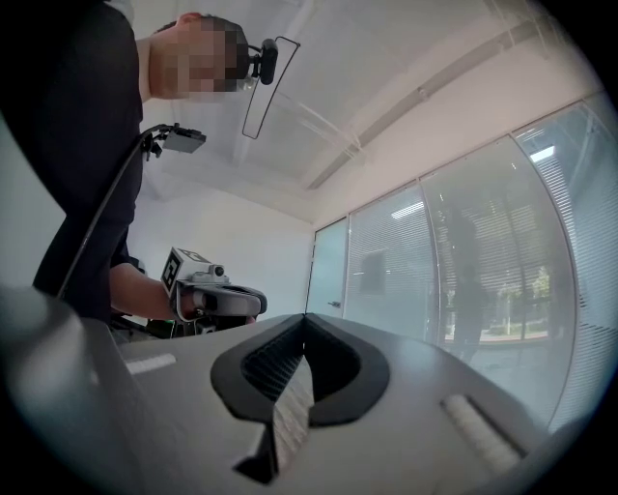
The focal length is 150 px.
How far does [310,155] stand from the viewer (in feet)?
7.37

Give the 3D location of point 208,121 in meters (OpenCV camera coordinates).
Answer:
(-1.465, -1.816, 1.562)

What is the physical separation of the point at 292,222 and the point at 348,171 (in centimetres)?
128.6

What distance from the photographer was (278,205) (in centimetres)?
245.6

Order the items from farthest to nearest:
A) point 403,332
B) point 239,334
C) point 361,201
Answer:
point 361,201, point 403,332, point 239,334

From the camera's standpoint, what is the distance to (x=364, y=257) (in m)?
1.58

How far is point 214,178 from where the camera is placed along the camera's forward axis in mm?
1994

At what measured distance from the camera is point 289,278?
2.25m

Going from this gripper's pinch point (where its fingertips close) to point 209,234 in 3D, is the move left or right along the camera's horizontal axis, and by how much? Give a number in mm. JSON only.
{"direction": "left", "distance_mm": 1329}

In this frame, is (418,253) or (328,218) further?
(328,218)

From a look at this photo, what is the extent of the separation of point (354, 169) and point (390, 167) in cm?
71.2

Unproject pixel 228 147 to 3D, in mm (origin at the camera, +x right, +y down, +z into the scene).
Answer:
(-1302, -1598, 2036)

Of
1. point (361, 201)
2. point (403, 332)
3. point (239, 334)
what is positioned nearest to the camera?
point (239, 334)

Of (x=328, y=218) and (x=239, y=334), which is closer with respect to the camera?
(x=239, y=334)

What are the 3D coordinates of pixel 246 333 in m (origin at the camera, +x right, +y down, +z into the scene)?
(-0.032, 0.049, 0.069)

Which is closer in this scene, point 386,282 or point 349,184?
point 386,282

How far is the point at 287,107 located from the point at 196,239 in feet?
6.97

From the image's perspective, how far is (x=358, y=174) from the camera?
6.532 feet

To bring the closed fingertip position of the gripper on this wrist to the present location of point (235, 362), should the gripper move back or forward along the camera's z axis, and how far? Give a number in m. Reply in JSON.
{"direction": "back", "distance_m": 0.063}

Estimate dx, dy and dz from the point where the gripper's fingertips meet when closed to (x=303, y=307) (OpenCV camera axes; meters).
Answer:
(-0.030, 1.005, 2.146)

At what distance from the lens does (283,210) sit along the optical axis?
2.48m

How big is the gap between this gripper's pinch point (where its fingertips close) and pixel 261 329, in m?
0.04

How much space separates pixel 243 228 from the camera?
207.2 cm

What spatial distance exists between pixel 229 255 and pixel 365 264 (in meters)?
1.75

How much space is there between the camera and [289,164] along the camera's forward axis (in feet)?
8.03

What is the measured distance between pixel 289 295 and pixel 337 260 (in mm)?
927

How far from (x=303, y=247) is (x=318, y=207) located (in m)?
0.89
